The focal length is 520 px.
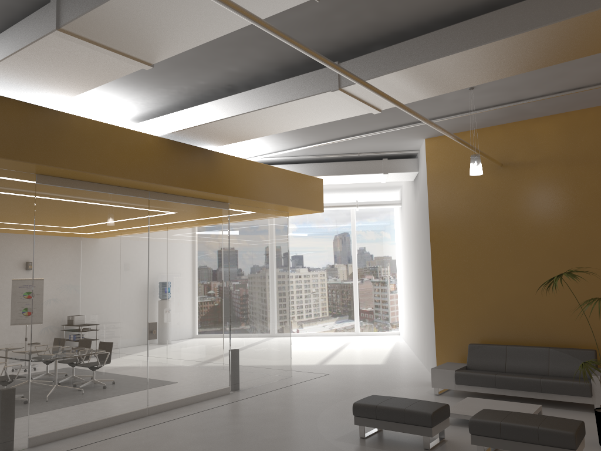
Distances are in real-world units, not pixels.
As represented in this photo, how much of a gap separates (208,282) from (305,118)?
336 cm

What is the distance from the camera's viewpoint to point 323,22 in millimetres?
5315

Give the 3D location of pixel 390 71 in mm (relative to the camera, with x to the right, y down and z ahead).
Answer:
(942, -1616, 5479)

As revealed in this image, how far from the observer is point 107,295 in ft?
23.4

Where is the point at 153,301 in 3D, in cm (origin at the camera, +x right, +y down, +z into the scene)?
(-219, 113, 776)

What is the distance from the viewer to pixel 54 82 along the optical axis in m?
5.71

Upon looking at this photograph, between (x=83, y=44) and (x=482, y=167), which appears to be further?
(x=482, y=167)

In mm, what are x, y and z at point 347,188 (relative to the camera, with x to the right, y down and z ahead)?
(1341, -1071, 14964)

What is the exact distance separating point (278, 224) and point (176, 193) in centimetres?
271

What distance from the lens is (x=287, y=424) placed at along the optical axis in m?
6.86

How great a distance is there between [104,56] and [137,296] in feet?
12.0

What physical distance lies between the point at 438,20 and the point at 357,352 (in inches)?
385

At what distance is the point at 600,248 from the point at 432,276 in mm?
2767

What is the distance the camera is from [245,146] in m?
10.1

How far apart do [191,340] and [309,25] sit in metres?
5.19

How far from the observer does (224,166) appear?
8504mm

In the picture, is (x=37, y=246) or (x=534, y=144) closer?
(x=37, y=246)

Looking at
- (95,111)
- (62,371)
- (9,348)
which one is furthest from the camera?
(95,111)

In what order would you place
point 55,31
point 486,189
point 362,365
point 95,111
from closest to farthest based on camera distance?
point 55,31
point 95,111
point 486,189
point 362,365

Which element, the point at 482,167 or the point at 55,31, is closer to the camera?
the point at 55,31

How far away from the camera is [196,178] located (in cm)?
798

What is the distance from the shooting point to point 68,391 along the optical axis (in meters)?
6.59

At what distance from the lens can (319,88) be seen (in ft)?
19.7
